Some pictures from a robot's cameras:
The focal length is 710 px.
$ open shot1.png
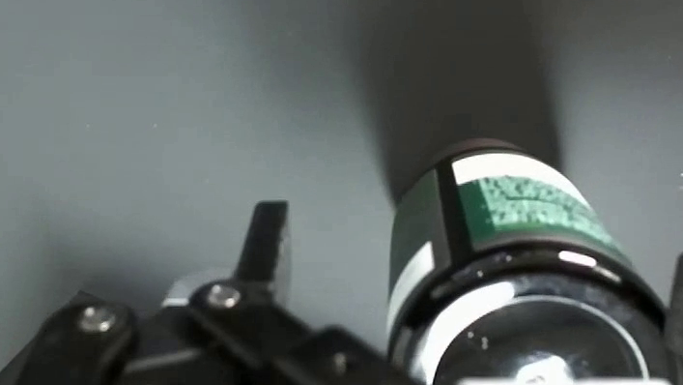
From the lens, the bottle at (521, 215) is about 6.9in away.
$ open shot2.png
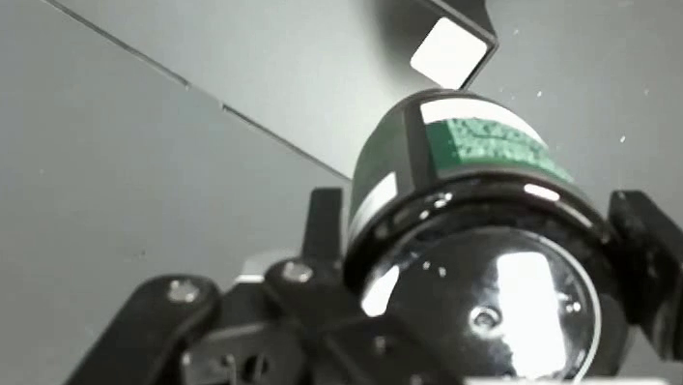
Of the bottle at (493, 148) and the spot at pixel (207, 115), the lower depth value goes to the bottle at (493, 148).
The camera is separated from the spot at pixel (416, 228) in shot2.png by 6.1in.
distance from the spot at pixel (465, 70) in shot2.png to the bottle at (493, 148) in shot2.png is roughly 6.2in
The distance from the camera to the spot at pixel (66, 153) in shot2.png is 17.7in.
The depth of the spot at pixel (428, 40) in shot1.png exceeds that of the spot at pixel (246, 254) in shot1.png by 4.3in.
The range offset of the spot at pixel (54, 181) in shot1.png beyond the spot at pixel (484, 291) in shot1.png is 4.7in.
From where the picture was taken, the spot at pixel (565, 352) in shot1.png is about 6.0in away.
